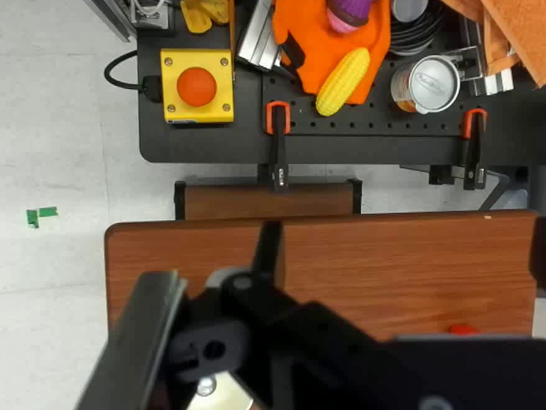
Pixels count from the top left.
Query: From this vantage point, how far off is the can at (x=428, y=82) in cm? Round it. Answer in JSON.
Result: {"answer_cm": 54}
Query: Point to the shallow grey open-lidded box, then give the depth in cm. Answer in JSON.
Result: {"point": null, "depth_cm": null}
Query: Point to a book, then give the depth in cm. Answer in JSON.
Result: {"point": null, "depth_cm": null}
